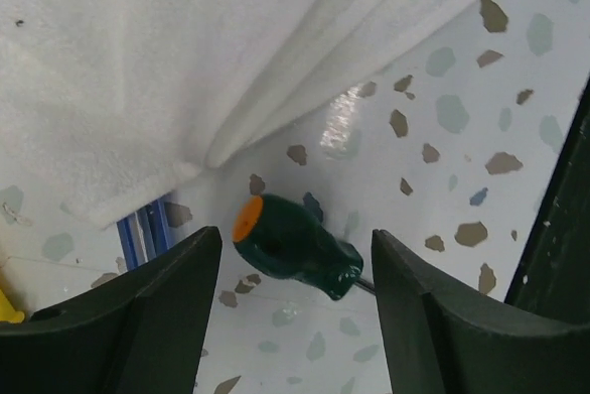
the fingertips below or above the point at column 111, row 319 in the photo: above
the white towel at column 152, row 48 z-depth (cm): 14.6
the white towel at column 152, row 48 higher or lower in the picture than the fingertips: higher
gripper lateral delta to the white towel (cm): 5.3 left
